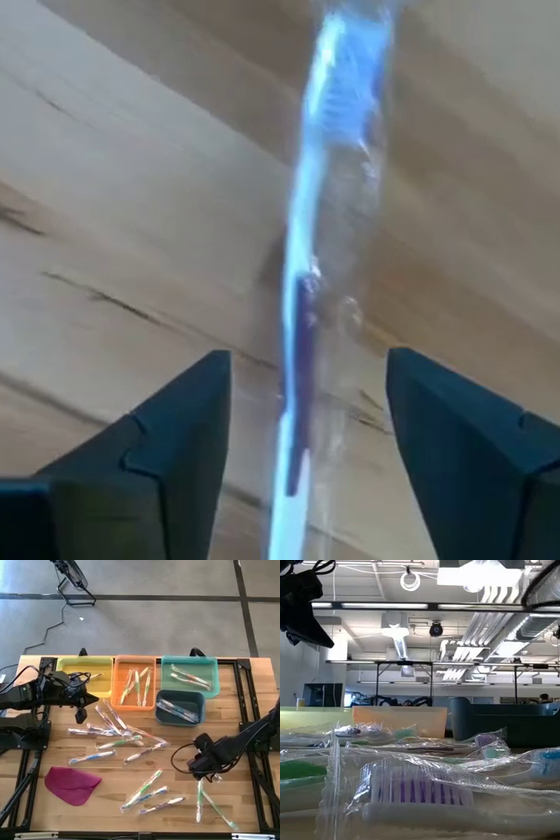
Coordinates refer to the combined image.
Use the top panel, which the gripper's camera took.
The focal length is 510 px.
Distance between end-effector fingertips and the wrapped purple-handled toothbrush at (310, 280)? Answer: 3.7 cm.
